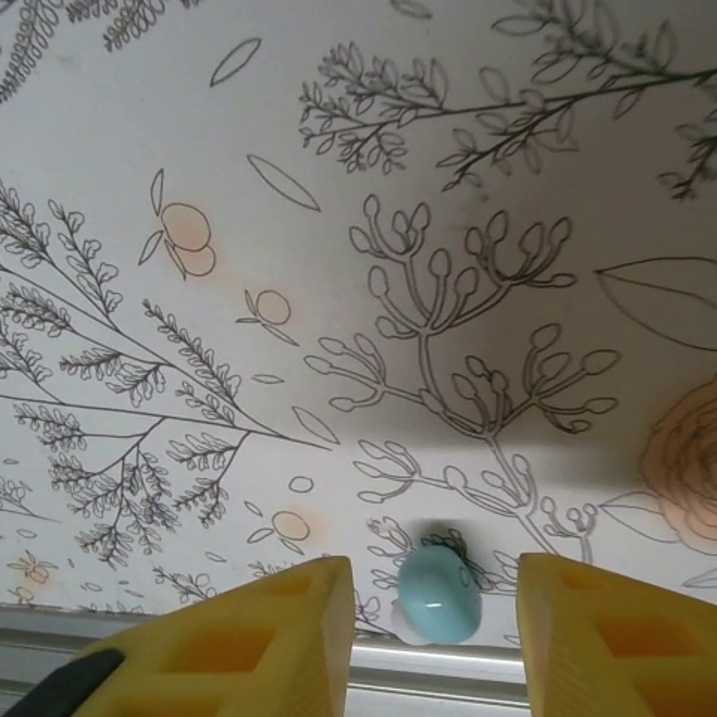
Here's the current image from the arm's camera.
Depth aside, aligning with the loose teal earbud seen at [439, 590] needs a move of 0.0 inches right and 0.8 inches down.
Along the tool axis, the loose teal earbud seen at [439, 590] sits beyond the tool tip by 0.6 inches.
